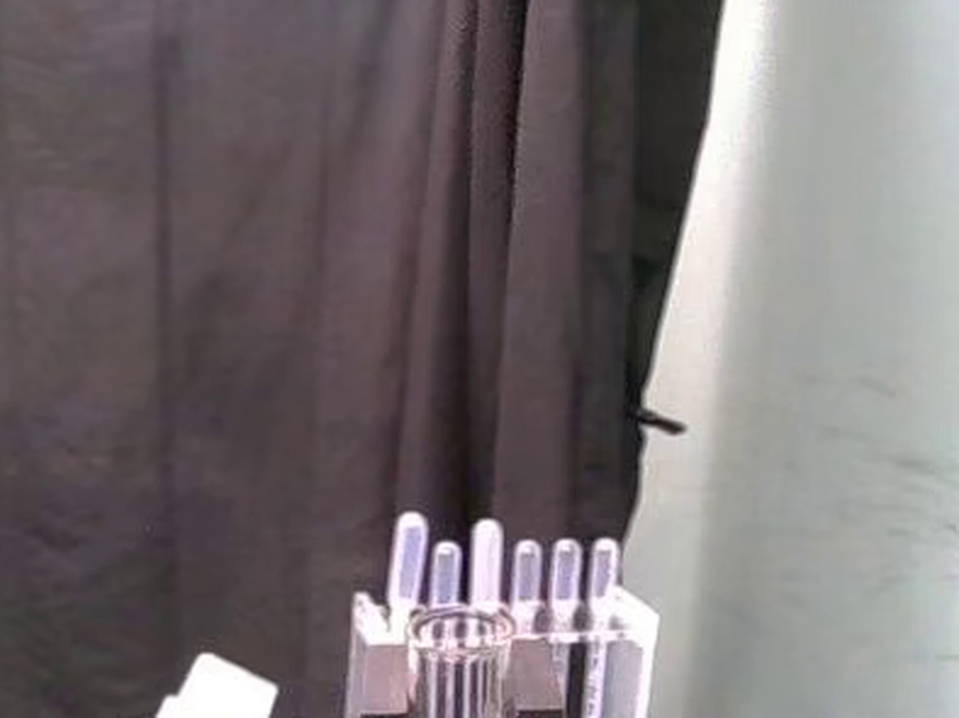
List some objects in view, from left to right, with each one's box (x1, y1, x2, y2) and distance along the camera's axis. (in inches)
1. plastic test tube: [385, 511, 428, 633]; 19.2 in
2. plastic test tube: [428, 540, 462, 606]; 19.6 in
3. plastic test tube: [467, 518, 504, 611]; 19.8 in
4. plastic test tube: [509, 540, 543, 635]; 20.2 in
5. plastic test tube: [548, 538, 582, 699]; 20.6 in

